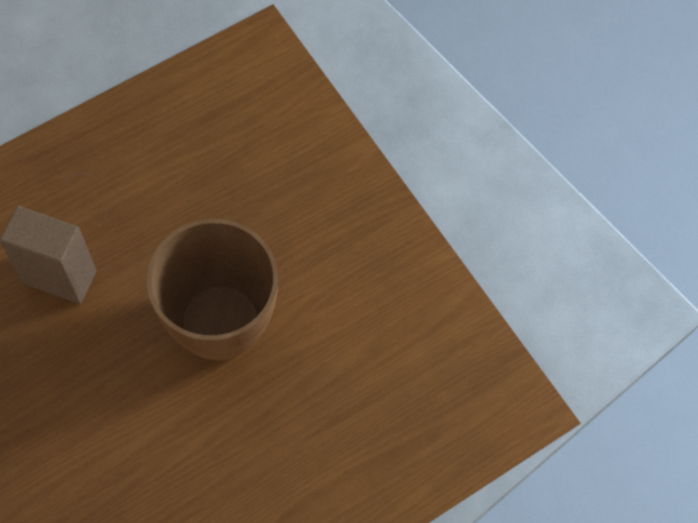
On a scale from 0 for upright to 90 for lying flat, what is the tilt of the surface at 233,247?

7 degrees

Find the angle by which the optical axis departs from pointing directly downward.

23 degrees

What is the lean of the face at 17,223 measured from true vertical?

90 degrees

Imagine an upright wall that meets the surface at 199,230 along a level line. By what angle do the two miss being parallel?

3 degrees

